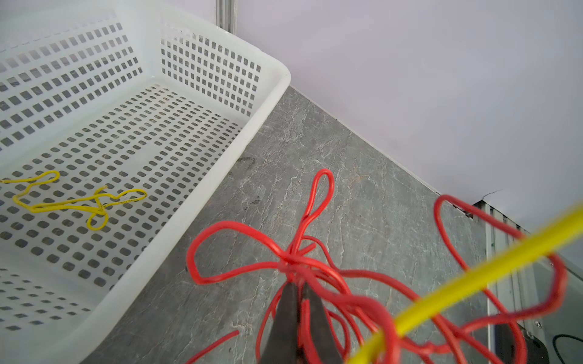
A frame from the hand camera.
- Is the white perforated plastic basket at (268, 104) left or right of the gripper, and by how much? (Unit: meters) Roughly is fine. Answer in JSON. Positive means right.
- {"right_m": -0.03}
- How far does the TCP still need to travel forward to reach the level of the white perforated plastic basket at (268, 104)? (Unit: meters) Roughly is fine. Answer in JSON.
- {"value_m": 0.18}
